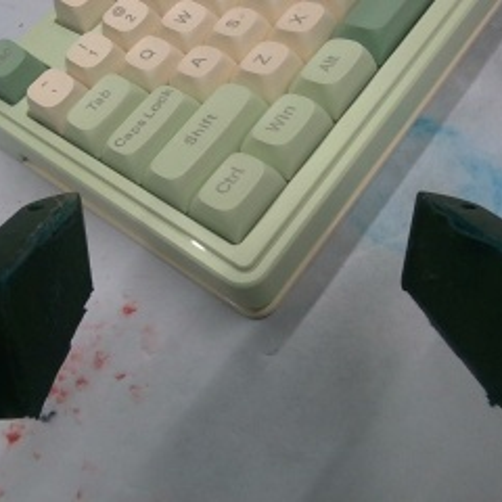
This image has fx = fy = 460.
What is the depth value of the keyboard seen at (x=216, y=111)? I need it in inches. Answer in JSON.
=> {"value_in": 5.2}
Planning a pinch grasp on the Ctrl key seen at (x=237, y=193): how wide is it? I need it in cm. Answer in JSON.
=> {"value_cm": 1.7}
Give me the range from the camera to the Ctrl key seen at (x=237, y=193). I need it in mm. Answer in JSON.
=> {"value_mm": 118}
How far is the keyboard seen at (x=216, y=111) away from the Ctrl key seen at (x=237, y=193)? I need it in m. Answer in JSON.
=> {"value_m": 0.030}
